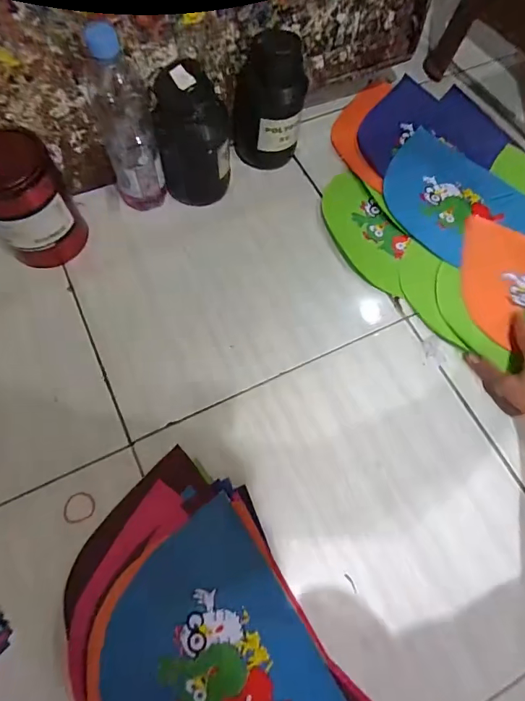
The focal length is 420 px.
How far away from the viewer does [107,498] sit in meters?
0.49

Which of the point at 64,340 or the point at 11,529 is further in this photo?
the point at 64,340

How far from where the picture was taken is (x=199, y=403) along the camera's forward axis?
541mm

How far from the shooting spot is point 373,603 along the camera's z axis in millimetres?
461

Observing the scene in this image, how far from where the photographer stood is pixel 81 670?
0.40 metres

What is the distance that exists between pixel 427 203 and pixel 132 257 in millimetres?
466

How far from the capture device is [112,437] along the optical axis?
1.698ft

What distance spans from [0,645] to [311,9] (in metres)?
0.87

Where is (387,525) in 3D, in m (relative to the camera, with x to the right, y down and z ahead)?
(0.144, 0.201, 0.489)

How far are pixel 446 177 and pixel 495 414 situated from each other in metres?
0.39

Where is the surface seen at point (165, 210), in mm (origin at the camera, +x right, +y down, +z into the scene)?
(-147, -212, 643)

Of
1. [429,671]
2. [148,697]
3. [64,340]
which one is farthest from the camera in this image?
[64,340]

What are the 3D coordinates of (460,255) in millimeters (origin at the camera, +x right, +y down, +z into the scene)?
(292, -140, 628)

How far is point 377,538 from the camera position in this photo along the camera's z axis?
19.06 inches

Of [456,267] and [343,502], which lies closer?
[343,502]

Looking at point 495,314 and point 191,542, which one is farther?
point 495,314

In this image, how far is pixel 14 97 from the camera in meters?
0.50

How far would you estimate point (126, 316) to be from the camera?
0.58 m

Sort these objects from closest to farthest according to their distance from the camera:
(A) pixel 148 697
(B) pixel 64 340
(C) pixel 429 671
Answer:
(A) pixel 148 697, (C) pixel 429 671, (B) pixel 64 340

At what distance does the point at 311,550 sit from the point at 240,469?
11.7 centimetres

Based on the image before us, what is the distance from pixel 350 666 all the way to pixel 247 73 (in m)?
0.74

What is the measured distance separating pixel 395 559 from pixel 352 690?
13.1 centimetres

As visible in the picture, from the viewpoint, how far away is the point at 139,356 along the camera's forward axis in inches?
22.17
